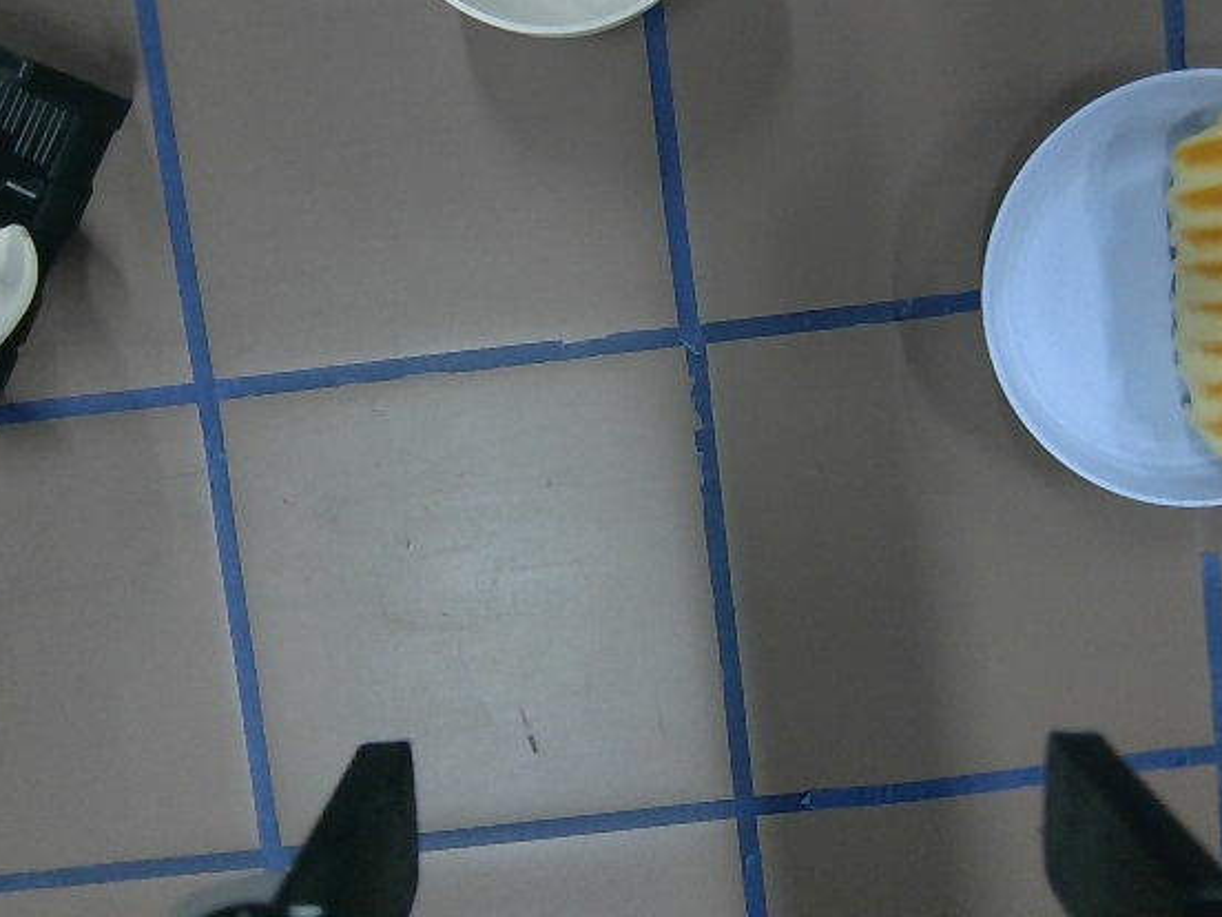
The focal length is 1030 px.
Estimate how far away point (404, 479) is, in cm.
50.7
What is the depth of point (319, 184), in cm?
49.6
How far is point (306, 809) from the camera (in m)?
0.522
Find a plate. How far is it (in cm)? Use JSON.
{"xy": [1076, 273], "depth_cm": 49.2}
